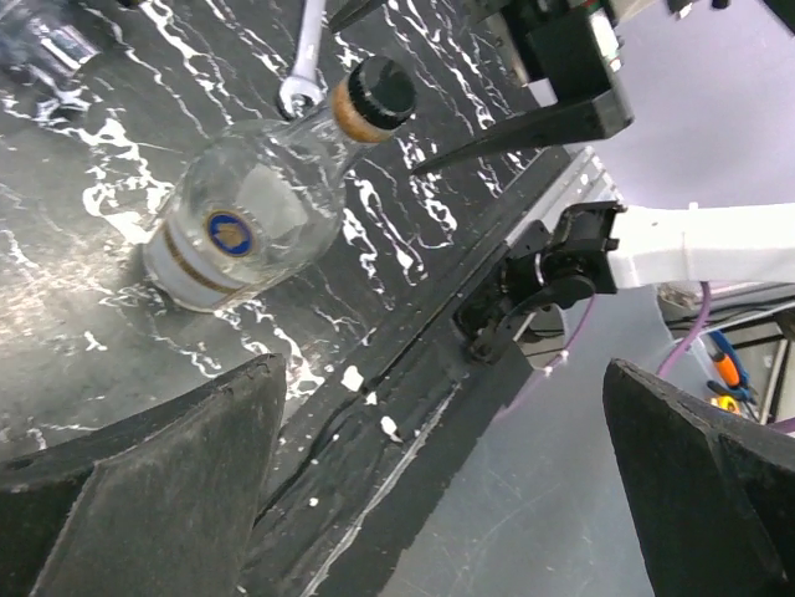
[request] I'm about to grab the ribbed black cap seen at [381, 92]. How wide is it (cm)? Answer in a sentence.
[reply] Measured across, the ribbed black cap seen at [381, 92] comes to 3 centimetres.
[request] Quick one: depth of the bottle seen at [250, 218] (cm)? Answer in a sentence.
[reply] In camera coordinates, the bottle seen at [250, 218] has a depth of 28 centimetres.
